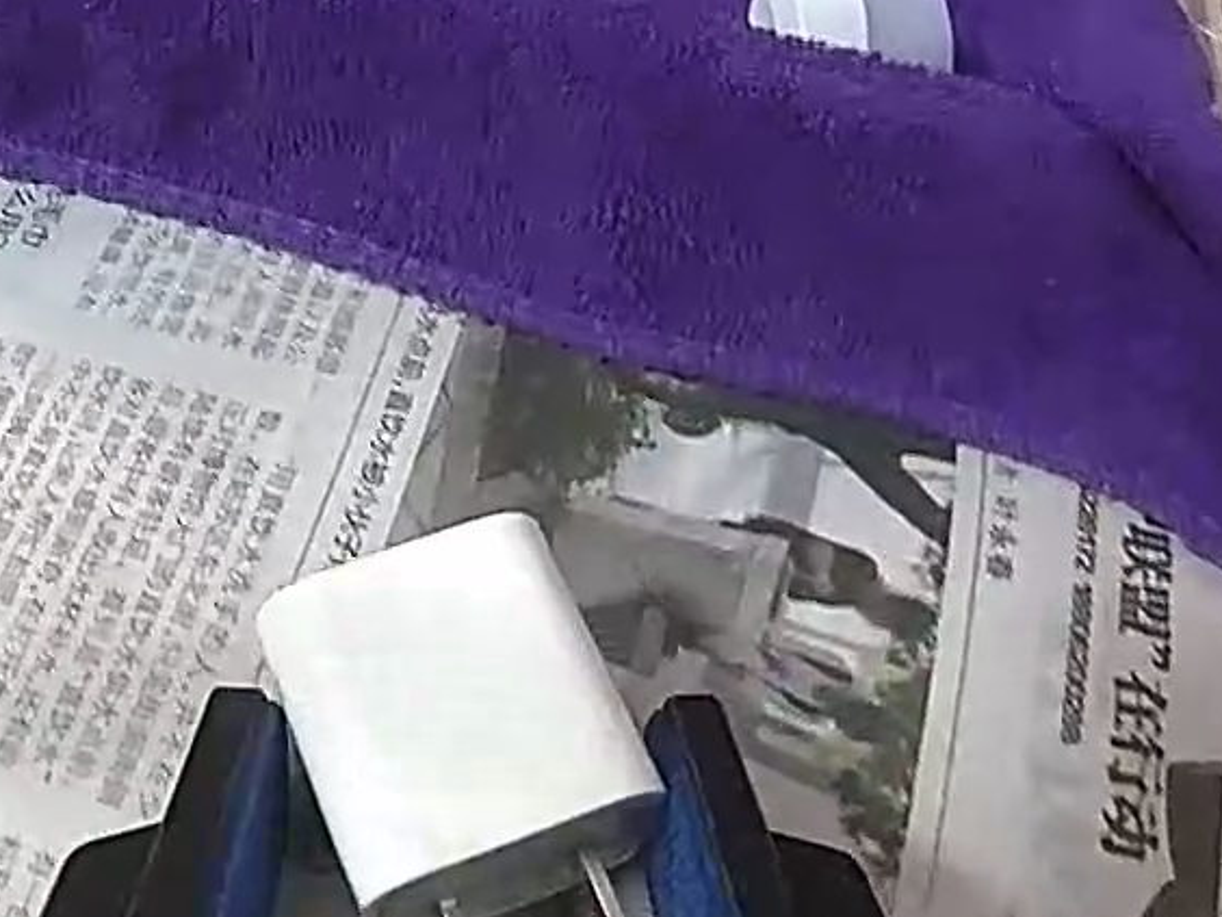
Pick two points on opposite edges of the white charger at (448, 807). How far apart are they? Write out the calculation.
True span ≈ 2.6 cm
Endpoints: (337, 853), (639, 728)
Apparent span = √((639 - 337)² + (853 - 728)²) = 327 px
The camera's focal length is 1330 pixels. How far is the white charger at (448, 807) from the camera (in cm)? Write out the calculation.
Distance from the camera = focal length × true span / apparent span = 1330 × 2.6 / 327 = 10.6 cm
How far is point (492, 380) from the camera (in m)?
0.154
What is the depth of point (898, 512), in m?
0.144
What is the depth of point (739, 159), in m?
0.136
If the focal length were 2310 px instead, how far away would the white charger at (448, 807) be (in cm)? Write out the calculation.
Distance from the camera = focal length × true span / apparent span = 2310 × 2.6 / 327 = 18.4 cm
